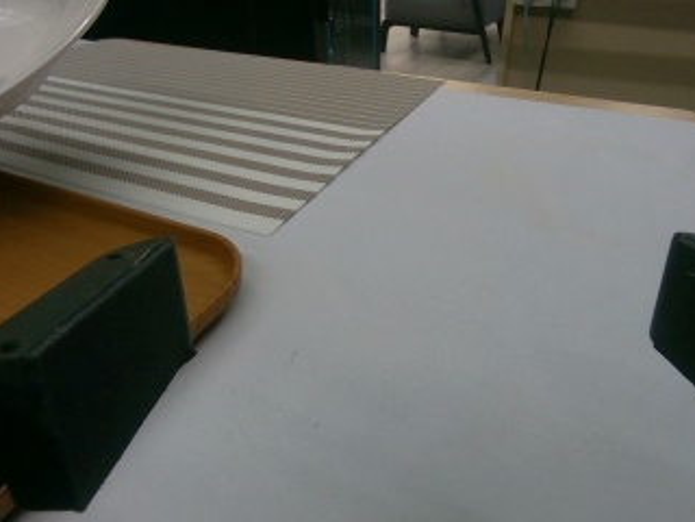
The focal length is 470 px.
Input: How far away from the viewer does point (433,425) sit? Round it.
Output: 0.15 m.
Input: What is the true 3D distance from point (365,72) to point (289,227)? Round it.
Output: 0.29 m.
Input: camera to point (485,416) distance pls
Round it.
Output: 0.15 m.
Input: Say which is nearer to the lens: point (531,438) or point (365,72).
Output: Point (531,438).
